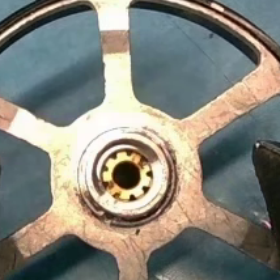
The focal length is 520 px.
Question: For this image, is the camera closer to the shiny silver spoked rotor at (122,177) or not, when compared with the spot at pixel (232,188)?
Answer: Yes

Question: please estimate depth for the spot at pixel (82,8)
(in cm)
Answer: About 11.5 centimeters

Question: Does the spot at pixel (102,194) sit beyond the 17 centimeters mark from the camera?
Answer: No

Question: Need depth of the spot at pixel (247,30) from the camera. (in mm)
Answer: About 113 millimeters

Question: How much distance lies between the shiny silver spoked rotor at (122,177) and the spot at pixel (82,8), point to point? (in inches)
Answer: About 1.6 inches

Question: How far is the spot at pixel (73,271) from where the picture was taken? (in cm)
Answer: About 12.3 centimeters

